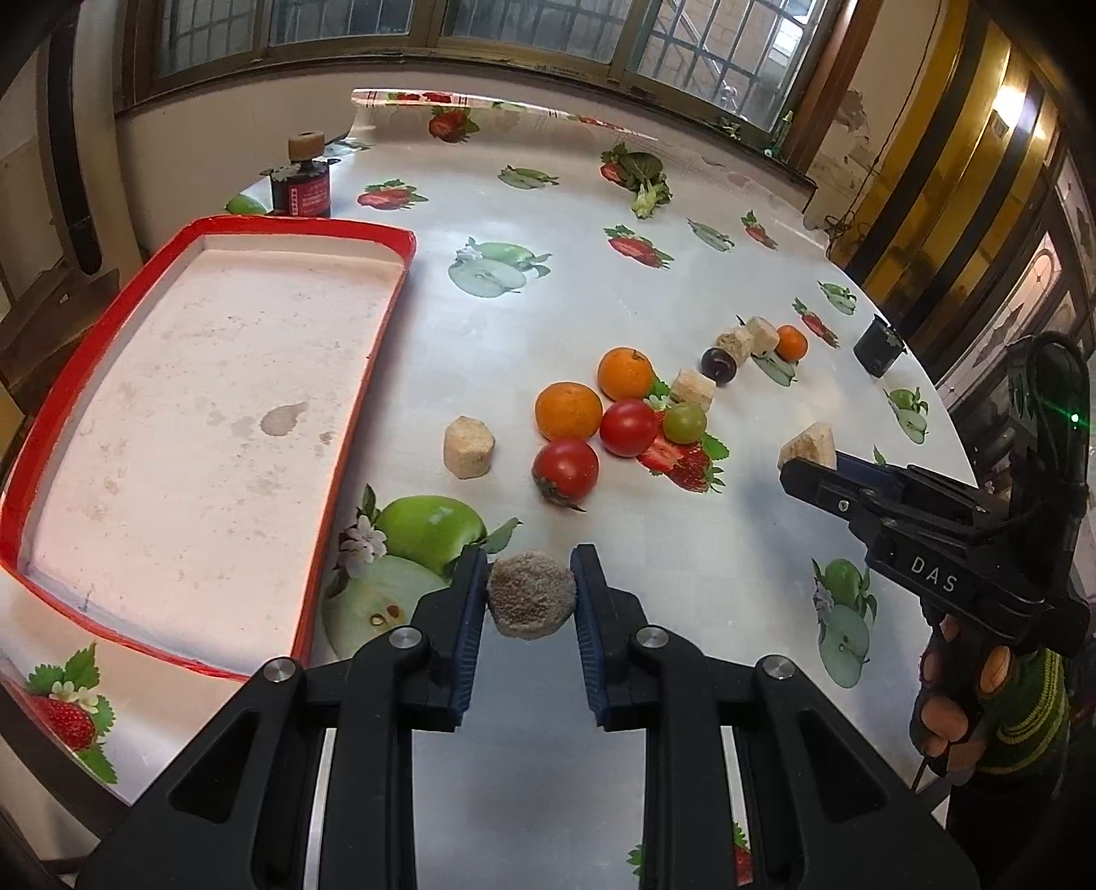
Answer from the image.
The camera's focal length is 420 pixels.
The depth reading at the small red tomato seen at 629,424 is 21.6 cm.
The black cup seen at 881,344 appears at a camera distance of 38.5 cm.
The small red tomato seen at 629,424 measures 3.0 cm across.
